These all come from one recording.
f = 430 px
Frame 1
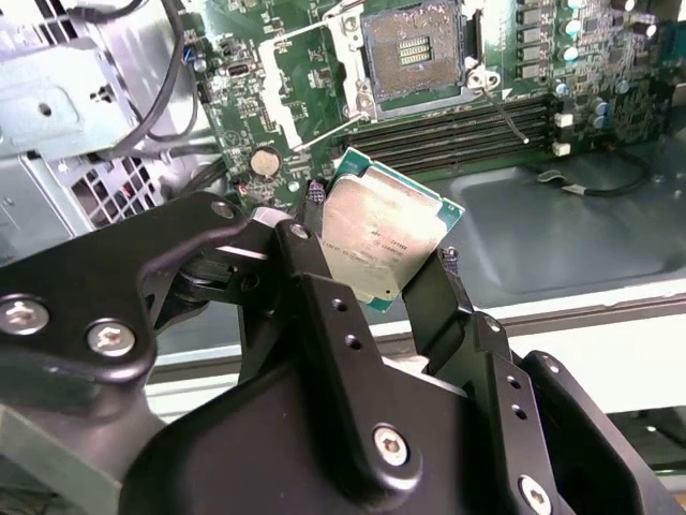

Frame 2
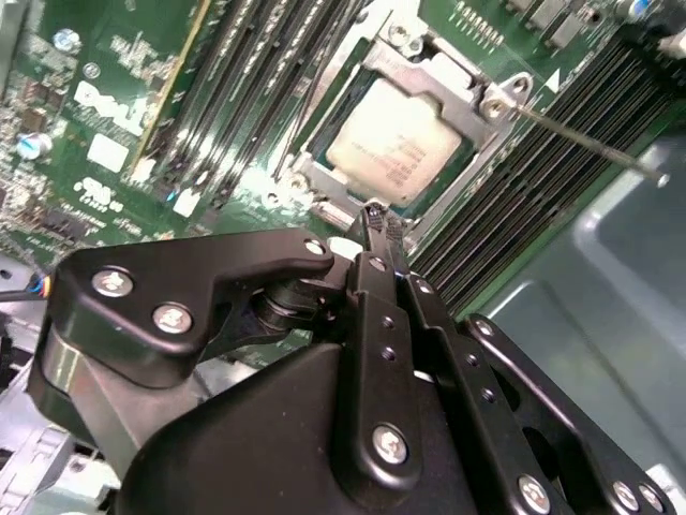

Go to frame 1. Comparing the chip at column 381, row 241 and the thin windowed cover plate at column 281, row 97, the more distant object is the thin windowed cover plate.
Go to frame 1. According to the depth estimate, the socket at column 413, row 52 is 26.1 cm from the camera.
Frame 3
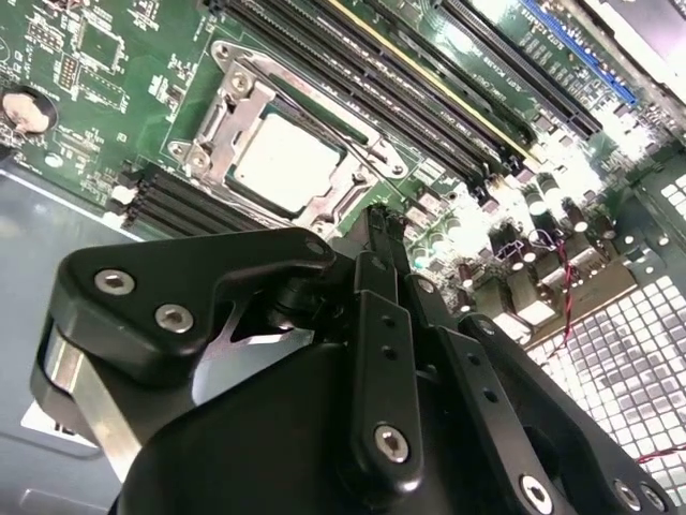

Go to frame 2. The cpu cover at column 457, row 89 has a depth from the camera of 15.8 cm.
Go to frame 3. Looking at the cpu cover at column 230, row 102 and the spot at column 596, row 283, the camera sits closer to the cpu cover at column 230, row 102.
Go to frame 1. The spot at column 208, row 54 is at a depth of 26.6 cm.
